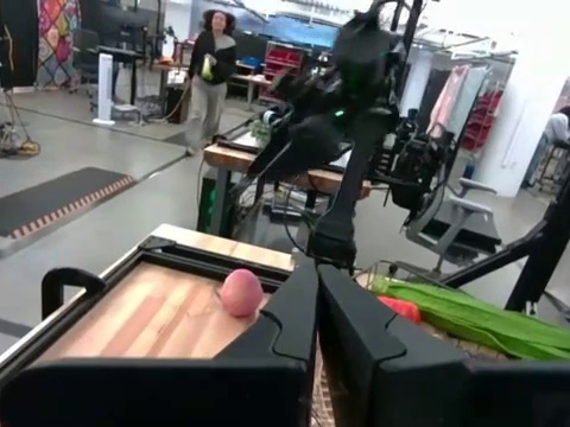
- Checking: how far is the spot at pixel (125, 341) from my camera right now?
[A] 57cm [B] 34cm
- [A] 57cm
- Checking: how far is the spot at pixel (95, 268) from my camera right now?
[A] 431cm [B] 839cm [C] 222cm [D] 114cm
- [C] 222cm
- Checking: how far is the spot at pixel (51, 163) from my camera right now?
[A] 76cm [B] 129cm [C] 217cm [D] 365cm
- [D] 365cm
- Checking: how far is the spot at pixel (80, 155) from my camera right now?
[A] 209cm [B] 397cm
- [B] 397cm
